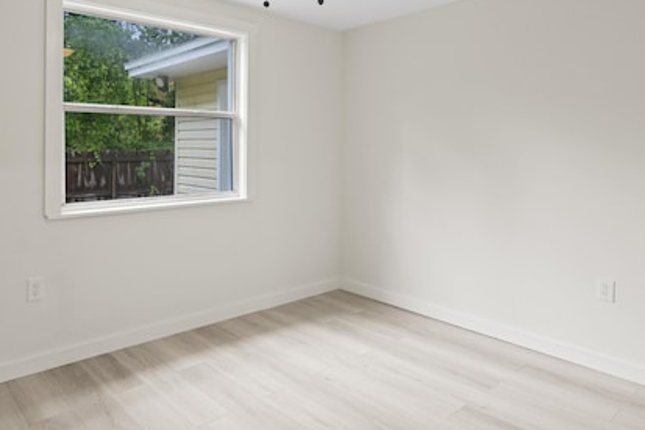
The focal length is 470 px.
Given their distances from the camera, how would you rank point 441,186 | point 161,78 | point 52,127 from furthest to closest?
point 441,186 > point 161,78 > point 52,127

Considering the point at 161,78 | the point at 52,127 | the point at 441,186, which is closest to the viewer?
the point at 52,127

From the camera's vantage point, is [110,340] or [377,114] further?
[377,114]

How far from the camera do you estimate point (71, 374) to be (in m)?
2.58

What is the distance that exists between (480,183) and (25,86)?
2.98 meters

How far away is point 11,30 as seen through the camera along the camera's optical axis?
2.31 meters

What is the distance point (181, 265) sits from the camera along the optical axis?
3216mm

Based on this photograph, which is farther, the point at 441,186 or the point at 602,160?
the point at 441,186

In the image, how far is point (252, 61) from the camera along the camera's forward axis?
3.50 m

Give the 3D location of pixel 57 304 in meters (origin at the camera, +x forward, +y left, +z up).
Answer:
(2.63, 1.56, -0.52)

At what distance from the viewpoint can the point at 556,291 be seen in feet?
10.3

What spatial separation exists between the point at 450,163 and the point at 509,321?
116 cm

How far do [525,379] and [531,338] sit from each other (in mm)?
484

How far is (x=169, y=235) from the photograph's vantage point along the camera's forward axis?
3128mm

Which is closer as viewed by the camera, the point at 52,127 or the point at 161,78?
the point at 52,127

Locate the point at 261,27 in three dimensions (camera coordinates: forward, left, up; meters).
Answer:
(3.56, 0.49, 1.49)

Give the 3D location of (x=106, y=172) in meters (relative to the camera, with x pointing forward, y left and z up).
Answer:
(2.89, 1.41, 0.28)

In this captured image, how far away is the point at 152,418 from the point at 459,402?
5.03 ft

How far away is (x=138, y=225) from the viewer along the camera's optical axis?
2955 millimetres

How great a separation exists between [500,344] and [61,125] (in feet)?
10.2

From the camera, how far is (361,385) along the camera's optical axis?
8.75ft

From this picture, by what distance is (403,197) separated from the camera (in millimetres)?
3897

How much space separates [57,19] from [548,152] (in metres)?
3.10
